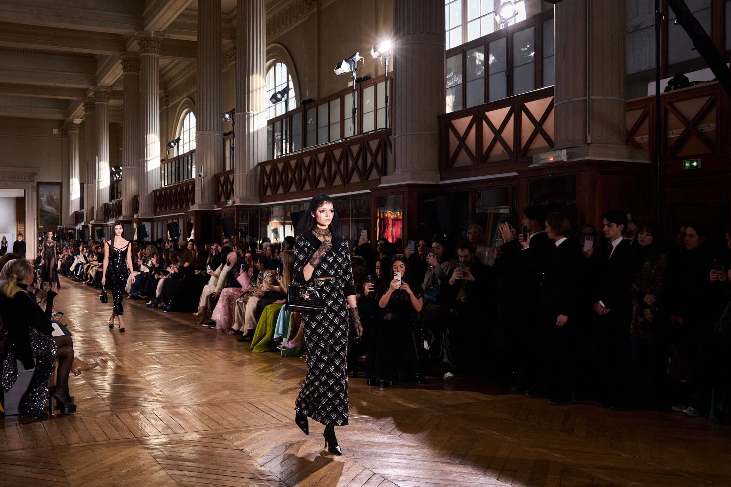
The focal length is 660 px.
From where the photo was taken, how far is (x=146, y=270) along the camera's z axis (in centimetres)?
1562

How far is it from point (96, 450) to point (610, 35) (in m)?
6.31

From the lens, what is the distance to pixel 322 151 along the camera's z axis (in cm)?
1436

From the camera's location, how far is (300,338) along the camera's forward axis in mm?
7922

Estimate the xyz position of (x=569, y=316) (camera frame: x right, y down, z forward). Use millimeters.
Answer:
(1704, 609, 5469)

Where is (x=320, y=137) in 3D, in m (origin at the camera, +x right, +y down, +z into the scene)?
(-1.22, -2.88, 17.81)

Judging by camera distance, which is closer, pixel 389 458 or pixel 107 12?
pixel 389 458

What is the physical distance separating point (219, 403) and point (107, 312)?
817cm

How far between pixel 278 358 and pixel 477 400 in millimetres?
2960

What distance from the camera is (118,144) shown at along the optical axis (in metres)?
42.3

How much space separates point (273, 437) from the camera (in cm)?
469

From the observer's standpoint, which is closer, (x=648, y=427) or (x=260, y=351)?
(x=648, y=427)

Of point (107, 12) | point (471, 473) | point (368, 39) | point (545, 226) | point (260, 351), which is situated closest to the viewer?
point (471, 473)

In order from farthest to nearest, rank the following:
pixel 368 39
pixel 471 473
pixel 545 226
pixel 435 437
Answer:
pixel 368 39, pixel 545 226, pixel 435 437, pixel 471 473

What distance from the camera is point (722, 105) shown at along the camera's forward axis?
22.8 ft

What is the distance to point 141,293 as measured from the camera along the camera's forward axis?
634 inches

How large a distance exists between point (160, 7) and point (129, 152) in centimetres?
622

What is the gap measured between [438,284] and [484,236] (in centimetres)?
82

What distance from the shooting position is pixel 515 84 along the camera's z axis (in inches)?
440

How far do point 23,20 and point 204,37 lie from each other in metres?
7.86

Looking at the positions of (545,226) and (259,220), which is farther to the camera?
(259,220)

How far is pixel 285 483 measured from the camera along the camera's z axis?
150 inches

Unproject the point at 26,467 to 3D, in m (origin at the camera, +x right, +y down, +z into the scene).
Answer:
(-2.10, 1.39, 4.07)
